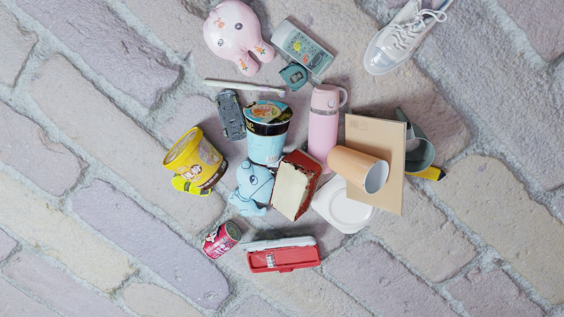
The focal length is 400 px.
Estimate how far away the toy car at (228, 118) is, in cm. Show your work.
Edges: (225, 89), (237, 140)
True size ≈ 12.2 cm
Apparent size = √((237 - 225)² + (140 - 89)²) = 52 px
Distance from the camera = focal length · true size / apparent size = 400 · 12.2 / 52 = 93.8 cm
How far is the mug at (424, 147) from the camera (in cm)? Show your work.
Edges: (400, 107), (411, 172)
True size ≈ 14.5 cm
Apparent size = √((411 - 400)² + (172 - 107)²) = 66 px
Distance from the camera = focal length · true size / apparent size = 400 · 14.5 / 66 = 87.9 cm
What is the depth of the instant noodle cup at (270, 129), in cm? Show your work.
Edges: (267, 99), (267, 166)
True size ≈ 15.0 cm
Apparent size = 166 - 99 = 67 px
Distance from the camera = focal length · true size / apparent size = 400 · 15.0 / 67 = 89.6 cm
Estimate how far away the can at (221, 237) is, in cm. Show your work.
Edges: (204, 253), (238, 227)
True size ≈ 11.3 cm
Apparent size = √((238 - 204)² + (253 - 227)²) = 43 px
Distance from the camera = focal length · true size / apparent size = 400 · 11.3 / 43 = 105.1 cm
